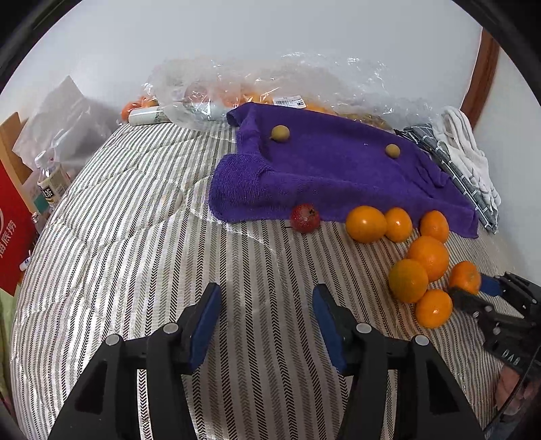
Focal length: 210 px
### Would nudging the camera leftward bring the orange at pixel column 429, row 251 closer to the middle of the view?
No.

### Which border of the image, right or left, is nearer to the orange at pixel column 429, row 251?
Right.

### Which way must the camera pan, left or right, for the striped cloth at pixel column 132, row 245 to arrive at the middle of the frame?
Left.

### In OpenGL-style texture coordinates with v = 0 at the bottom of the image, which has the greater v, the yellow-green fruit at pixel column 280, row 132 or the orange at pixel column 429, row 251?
The yellow-green fruit.

